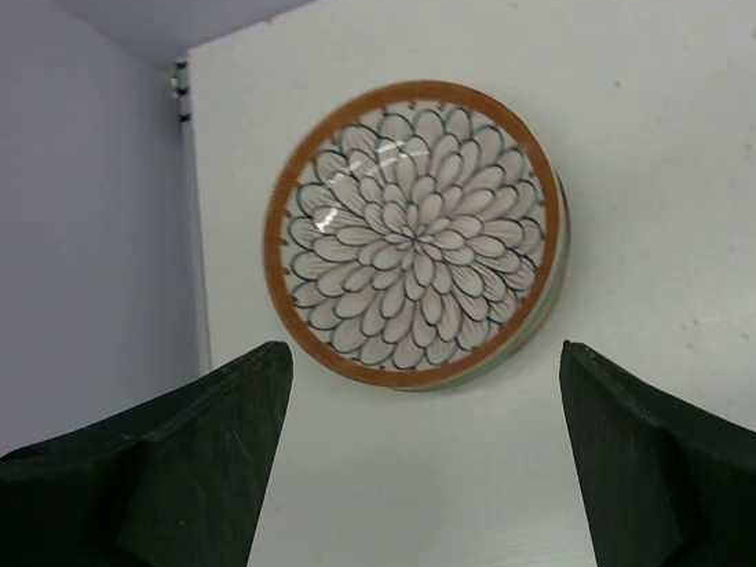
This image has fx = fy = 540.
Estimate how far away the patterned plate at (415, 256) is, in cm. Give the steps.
True span ≈ 20.0 cm
Opposite edges: (415, 83), (415, 388)
Span in the image = 388 - 83 = 305 px
Depth = focal length · true span / span in the image = 540 · 20.0 / 305 = 35.4 cm
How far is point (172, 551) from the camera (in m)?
0.09
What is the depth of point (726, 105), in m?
0.37
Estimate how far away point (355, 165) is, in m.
0.38
